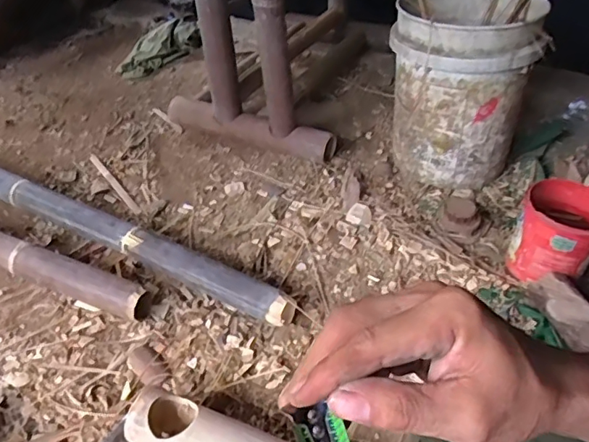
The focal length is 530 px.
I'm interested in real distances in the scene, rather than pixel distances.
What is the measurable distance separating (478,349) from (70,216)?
1014mm

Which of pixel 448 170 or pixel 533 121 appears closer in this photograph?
pixel 448 170

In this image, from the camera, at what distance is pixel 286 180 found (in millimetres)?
1248

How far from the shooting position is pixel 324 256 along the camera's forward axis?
104.4 centimetres

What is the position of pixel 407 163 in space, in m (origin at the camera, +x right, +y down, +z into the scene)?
(0.259, -0.133, 1.208)

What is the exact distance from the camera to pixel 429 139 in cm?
112.0

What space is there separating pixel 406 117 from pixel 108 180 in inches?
28.62

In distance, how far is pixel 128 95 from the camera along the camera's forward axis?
162.2 cm

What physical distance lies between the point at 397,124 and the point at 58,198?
2.505 feet

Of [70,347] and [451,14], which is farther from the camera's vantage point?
[451,14]

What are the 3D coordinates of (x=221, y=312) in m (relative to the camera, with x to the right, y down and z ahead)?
(-0.130, 0.162, 0.941)

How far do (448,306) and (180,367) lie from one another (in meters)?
0.702

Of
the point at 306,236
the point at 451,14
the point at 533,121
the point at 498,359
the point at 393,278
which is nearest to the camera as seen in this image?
the point at 498,359

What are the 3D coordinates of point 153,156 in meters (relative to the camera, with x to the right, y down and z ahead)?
(-0.371, -0.172, 1.382)

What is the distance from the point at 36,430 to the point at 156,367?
18.7cm

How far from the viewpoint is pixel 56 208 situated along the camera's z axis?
1112mm

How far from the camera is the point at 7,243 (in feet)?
3.347

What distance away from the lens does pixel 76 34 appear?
6.471ft

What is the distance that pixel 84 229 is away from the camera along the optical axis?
3.489 ft

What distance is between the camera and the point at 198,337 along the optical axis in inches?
35.30

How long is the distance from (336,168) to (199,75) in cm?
68.1

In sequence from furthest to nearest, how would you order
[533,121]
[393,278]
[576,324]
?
[533,121], [393,278], [576,324]
